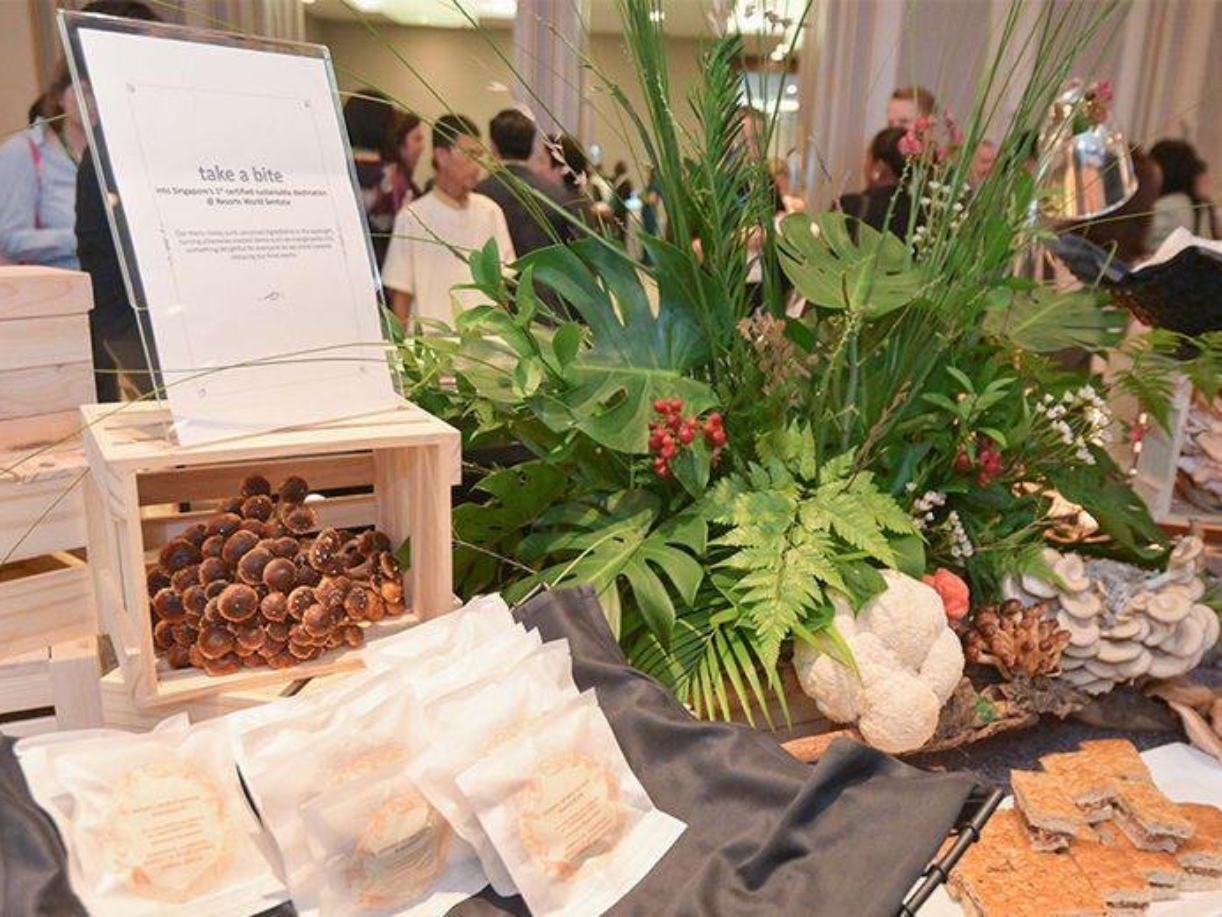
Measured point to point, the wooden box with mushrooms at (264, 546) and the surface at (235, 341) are 17.1 centimeters apart.
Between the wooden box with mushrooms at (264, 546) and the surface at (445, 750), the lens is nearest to the surface at (445, 750).
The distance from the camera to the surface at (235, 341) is 86.6 centimeters.
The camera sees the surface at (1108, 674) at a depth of 118.6 centimeters.
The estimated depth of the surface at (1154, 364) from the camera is 136.1 centimeters.
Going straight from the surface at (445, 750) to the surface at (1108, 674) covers 72.3 centimeters.
